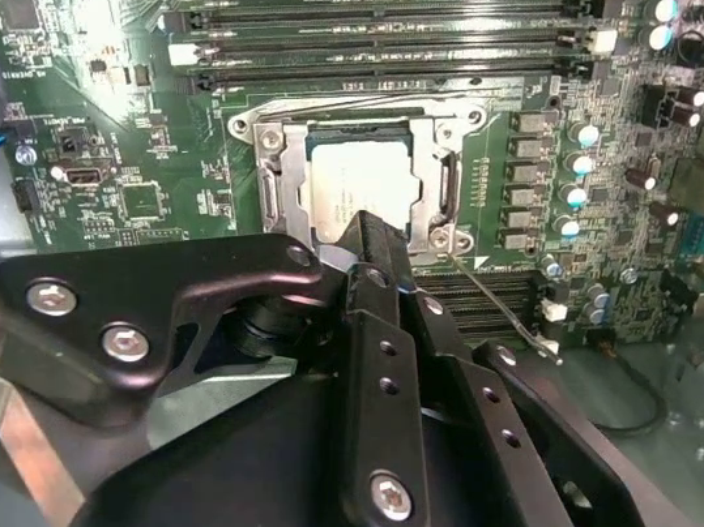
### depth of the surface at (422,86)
Maybe 0.206 m.

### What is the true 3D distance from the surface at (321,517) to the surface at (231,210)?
Roughly 0.178 m in a straight line.

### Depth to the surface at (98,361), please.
I'd say 0.064 m.

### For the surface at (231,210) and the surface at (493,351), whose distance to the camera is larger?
It would be the surface at (231,210).

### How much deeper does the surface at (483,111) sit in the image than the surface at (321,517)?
0.149 m.

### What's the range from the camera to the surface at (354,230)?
Roughly 0.158 m.

